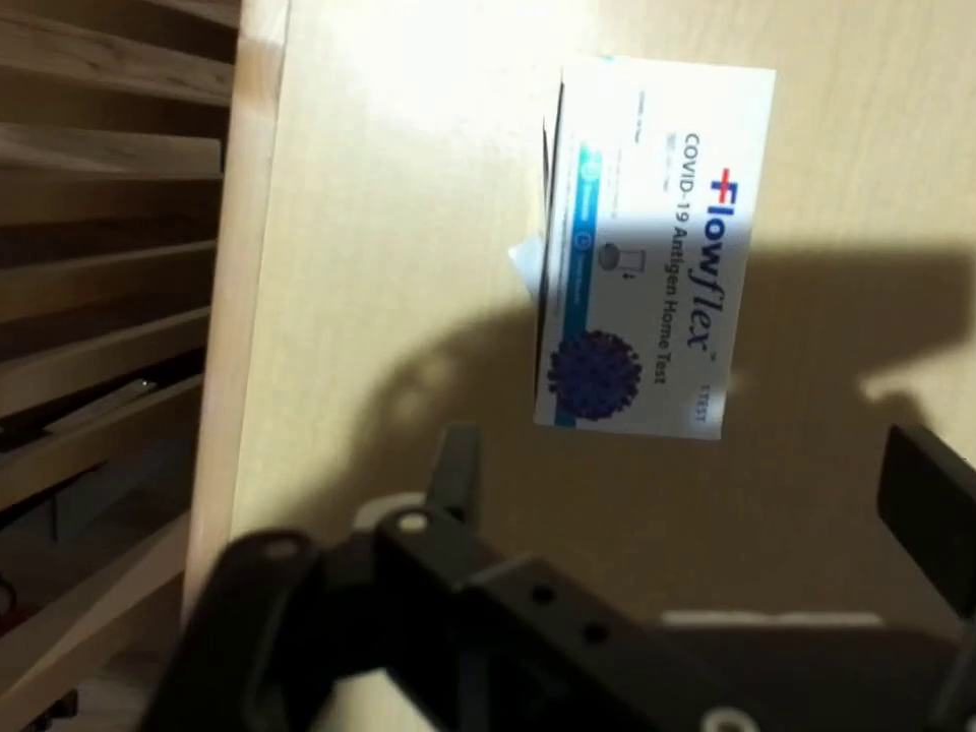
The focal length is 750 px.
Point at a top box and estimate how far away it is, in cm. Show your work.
Position in the image: (650, 253)
Edge pixels: (630, 434), (668, 62)
Apparent span = √((668 − 630)² + (434 − 62)²) = 374 px
True span ≈ 16.3 cm
Distance = focal length × true span / apparent span = 750 × 16.3 / 374 = 32.7 cm
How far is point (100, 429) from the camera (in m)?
0.427
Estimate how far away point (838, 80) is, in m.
0.307
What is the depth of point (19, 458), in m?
0.373
